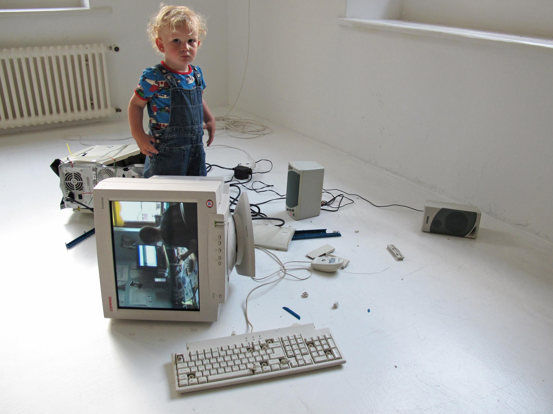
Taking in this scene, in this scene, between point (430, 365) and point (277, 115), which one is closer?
point (430, 365)

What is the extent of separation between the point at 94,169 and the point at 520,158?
2.03m

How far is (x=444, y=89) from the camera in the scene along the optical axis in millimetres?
2489

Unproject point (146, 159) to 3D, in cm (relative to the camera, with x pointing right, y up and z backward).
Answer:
(-60, 22, -213)

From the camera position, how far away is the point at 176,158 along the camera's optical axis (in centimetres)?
200

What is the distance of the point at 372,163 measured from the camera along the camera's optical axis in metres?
3.04

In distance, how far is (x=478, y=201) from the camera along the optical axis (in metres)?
2.45

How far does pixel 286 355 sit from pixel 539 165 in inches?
61.5

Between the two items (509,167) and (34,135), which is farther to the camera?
(34,135)

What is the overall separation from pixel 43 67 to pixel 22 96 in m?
0.28

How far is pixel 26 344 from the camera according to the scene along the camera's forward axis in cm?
147

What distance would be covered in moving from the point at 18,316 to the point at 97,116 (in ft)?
7.66

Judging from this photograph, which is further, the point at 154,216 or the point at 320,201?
the point at 320,201

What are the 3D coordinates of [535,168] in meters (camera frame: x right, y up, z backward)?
(1.22, 0.18, -2.18)

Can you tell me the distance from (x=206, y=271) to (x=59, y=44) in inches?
107

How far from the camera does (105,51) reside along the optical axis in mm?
3458

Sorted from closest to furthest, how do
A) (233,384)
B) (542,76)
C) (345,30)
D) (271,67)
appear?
1. (233,384)
2. (542,76)
3. (345,30)
4. (271,67)

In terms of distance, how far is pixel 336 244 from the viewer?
2112 mm

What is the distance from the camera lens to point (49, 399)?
1.29 meters

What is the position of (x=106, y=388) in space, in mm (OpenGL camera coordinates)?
(-488, -519, -1326)

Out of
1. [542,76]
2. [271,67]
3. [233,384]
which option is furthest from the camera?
[271,67]

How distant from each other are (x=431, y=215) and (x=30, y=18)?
296 cm

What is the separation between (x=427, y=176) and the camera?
270cm
